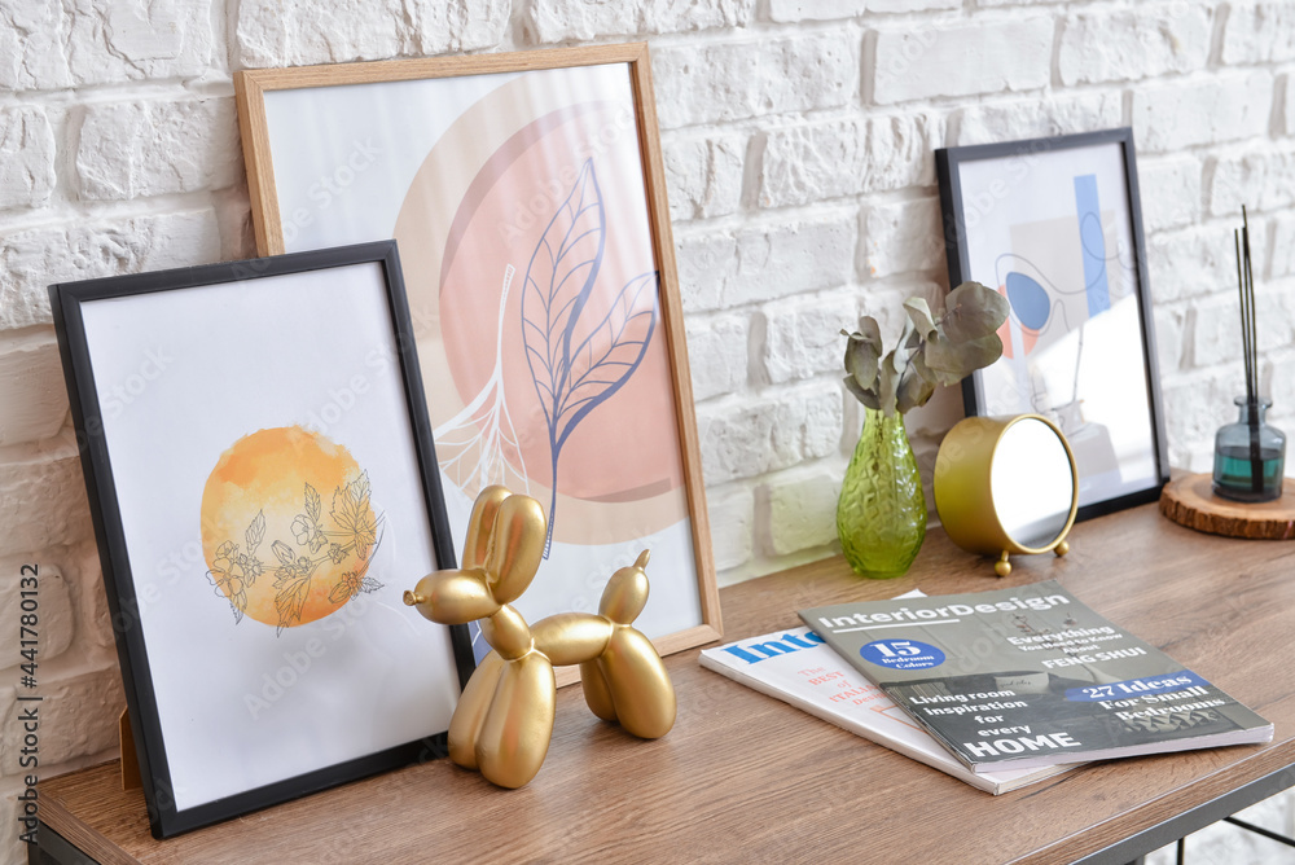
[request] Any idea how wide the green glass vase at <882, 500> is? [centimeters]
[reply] 6.1 centimeters, roughly.
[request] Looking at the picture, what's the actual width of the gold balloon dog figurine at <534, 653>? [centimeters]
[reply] Just about 16.6 centimeters.
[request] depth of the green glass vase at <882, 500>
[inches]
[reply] Estimated at 50.9 inches.
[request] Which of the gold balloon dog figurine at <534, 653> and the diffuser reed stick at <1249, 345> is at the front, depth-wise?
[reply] Pretty sure it's the gold balloon dog figurine.
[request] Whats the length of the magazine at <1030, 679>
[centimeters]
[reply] Approximately 30.0 centimeters.
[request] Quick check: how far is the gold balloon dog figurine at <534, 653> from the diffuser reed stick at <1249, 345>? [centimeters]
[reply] It comes to 70.4 centimeters.
